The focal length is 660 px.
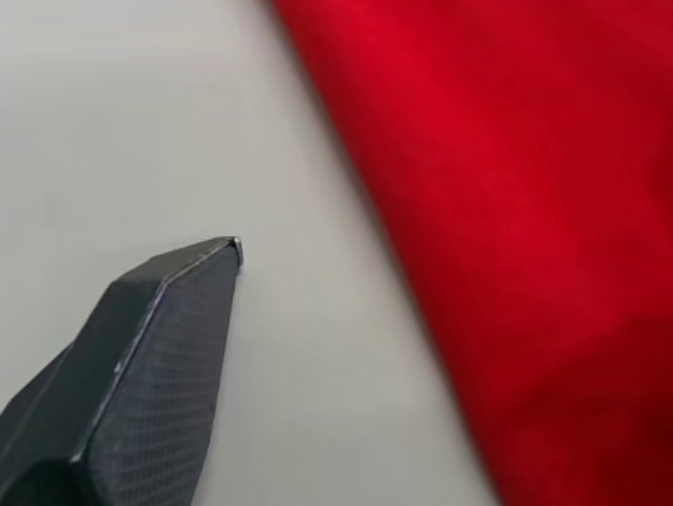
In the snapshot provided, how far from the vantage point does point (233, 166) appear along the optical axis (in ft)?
0.380

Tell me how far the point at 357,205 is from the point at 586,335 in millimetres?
43

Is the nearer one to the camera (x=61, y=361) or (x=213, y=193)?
(x=61, y=361)

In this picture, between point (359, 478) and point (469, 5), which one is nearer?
point (359, 478)

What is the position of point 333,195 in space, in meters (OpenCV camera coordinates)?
(0.000, -0.010, 0.116)

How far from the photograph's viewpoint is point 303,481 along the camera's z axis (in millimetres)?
94

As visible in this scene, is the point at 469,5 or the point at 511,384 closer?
the point at 511,384

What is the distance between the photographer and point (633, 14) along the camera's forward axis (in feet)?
0.445

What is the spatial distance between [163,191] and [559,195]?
6.6cm

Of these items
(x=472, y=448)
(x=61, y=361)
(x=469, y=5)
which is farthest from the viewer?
(x=469, y=5)

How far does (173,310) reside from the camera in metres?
0.076

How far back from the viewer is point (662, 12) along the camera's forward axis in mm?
137

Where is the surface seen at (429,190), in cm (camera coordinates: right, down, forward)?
(1.5, -1.0, 10.3)

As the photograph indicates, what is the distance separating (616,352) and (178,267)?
0.062 meters

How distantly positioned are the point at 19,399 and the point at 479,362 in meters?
0.057

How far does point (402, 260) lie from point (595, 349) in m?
0.032

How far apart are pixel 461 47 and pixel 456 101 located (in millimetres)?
16

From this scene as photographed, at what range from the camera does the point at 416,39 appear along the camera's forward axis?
0.403 feet

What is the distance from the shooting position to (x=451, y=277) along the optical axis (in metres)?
0.098

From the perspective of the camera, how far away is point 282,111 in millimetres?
125

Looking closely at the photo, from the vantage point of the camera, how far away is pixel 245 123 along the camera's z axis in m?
0.121

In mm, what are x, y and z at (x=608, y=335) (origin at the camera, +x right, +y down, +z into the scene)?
(40, 12, 95)

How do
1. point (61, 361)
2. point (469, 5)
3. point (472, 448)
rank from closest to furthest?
point (61, 361), point (472, 448), point (469, 5)
